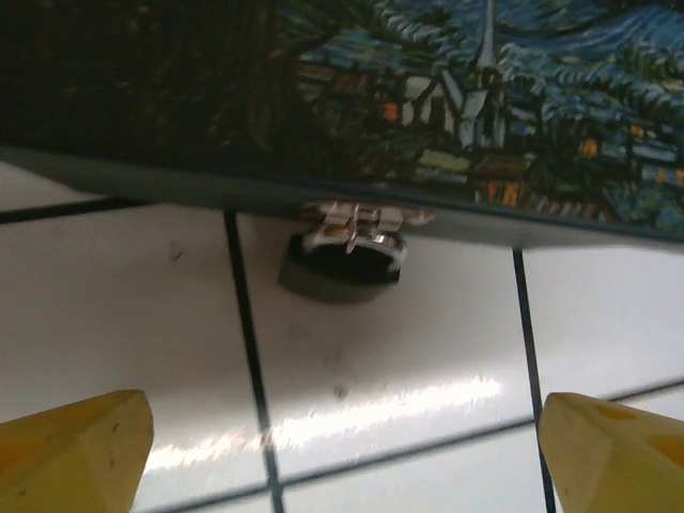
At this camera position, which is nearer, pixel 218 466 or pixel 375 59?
pixel 375 59

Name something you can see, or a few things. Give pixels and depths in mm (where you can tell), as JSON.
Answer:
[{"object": "padlock", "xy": [344, 258]}, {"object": "blue swirl-painted tin", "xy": [449, 96], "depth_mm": 67}]

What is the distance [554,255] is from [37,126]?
0.160 meters

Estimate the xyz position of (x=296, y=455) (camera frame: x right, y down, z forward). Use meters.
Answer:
(-0.015, 0.066, 0.142)

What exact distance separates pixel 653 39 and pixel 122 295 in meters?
0.145

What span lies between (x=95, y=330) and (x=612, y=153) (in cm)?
14.2

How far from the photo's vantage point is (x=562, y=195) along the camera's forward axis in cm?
7.1

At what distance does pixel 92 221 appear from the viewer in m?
0.129

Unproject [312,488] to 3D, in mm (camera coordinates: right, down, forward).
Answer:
(-9, 78, 143)

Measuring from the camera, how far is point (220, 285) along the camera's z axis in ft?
0.448

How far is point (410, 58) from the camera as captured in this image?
0.066 meters

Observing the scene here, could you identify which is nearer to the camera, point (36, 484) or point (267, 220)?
point (36, 484)

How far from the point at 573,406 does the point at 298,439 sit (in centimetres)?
9.0

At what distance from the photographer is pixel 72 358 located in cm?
12.9

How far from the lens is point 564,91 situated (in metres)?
0.071

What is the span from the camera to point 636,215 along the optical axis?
7.4 centimetres

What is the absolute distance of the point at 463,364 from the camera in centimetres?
15.2

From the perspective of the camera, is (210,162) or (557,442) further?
(557,442)
